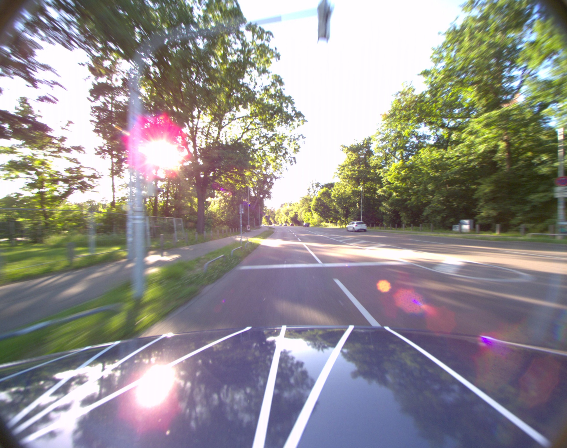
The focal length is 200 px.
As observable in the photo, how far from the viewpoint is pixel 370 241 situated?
14966 millimetres

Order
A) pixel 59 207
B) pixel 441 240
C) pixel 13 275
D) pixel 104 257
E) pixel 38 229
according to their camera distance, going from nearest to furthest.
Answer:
pixel 13 275 < pixel 104 257 < pixel 441 240 < pixel 38 229 < pixel 59 207

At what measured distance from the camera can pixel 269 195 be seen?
62376mm

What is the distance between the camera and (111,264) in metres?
7.99

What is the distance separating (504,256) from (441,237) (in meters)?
8.58

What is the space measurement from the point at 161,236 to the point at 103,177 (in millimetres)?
9394

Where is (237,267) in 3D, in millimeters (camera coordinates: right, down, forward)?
(-1877, 1635, 7922)

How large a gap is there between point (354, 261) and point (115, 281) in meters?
8.15

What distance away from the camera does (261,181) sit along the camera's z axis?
182ft

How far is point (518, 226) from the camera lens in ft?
56.9

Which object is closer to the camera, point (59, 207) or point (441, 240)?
point (441, 240)

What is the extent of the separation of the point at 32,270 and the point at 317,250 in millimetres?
11275

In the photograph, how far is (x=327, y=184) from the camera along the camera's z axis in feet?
261

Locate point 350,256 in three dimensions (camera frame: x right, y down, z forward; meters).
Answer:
(3.07, 1.42, 9.20)

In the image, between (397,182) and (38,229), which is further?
(397,182)

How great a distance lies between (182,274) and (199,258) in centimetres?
302

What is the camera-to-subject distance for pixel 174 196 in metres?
30.7

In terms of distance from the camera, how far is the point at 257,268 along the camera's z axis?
7.58 metres

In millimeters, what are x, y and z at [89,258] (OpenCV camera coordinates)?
(-7772, 1283, 7937)

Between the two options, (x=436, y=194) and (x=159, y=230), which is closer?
(x=159, y=230)

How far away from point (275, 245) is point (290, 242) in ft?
7.87

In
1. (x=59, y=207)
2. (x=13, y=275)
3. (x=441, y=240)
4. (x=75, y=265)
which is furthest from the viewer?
(x=59, y=207)

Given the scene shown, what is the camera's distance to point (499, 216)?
1826cm
